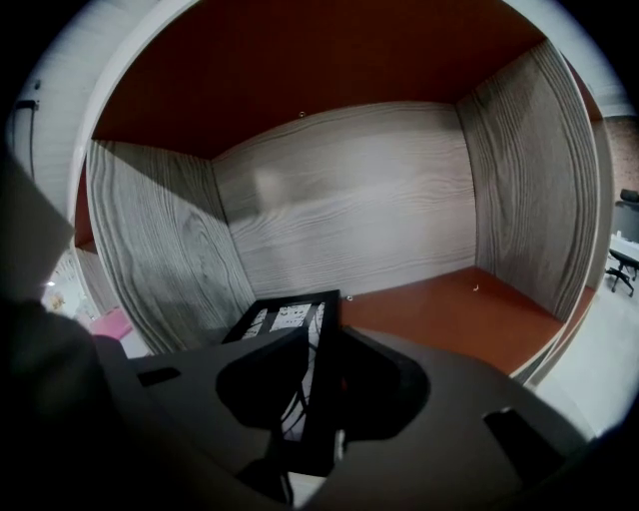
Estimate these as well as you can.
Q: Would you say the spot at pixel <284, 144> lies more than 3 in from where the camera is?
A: Yes
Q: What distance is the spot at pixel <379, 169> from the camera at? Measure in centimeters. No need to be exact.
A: About 13 cm from the camera.
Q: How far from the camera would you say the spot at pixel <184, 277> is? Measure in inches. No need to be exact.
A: Maybe 4 in.
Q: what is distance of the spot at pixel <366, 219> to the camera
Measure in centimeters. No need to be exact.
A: Maybe 15 cm.
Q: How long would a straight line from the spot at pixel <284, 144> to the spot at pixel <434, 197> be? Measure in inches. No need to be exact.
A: I'd say 7 in.
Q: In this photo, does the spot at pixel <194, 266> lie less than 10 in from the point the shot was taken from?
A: Yes
